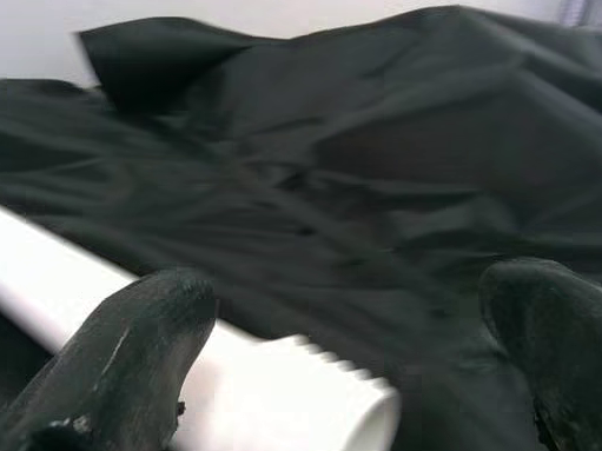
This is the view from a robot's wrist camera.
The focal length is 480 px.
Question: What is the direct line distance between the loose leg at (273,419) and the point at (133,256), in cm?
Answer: 12.3 cm

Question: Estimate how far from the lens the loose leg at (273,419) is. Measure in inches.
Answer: 3.6 in

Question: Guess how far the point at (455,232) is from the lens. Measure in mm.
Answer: 218 mm

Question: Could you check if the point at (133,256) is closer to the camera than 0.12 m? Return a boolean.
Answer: false

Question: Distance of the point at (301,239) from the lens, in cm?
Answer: 21.8 cm

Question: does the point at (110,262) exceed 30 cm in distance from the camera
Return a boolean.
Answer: false

